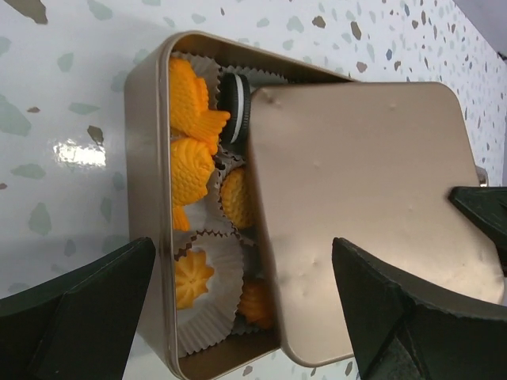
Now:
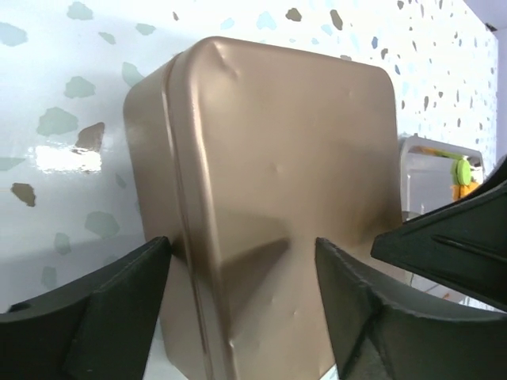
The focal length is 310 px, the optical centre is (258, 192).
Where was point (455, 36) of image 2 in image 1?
[466, 59]
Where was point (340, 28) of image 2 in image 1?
[358, 38]
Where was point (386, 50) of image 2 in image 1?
[399, 62]
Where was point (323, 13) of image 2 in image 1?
[344, 24]
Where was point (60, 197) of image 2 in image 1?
[120, 143]
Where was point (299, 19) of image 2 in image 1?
[323, 26]
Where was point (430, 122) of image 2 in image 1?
hidden
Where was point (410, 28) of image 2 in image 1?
[423, 46]
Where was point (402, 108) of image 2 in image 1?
hidden
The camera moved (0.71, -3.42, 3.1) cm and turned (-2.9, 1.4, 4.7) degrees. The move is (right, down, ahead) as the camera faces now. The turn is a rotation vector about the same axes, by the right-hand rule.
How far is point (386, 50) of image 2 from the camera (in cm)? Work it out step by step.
Match in image 1: (399, 62)
Lens distortion: small
Corrected for the turn = (399, 62) rotated by (2.9, -1.4, -4.7) degrees = (381, 34)
Disparity in y = 34 - 50 = -16 px
Pixels from centre = 34 - 192 = -158 px
Depth = (focal length × move down - pixels from centre × move ahead) / disparity = (310 × (-3.42) - (-158) × 3.1) / (-16) = (-1060.2 - (-489.8)) / (-16) = -570.4 / (-16) = 35.6 cm
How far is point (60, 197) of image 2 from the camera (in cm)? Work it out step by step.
Match in image 1: (120, 143)
Lens distortion: small
Corrected for the turn = (120, 143) rotated by (2.9, -1.4, -4.7) degrees = (105, 138)
Disparity in y = 138 - 197 = -59 px
Pixels from centre = 138 - 192 = -54 px
Depth = (focal length × move down - pixels from centre × move ahead) / disparity = (310 × (-3.42) - (-54) × 3.1) / (-59) = (-1060.2 - (-167.4)) / (-59) = -892.8 / (-59) = 15.1 cm
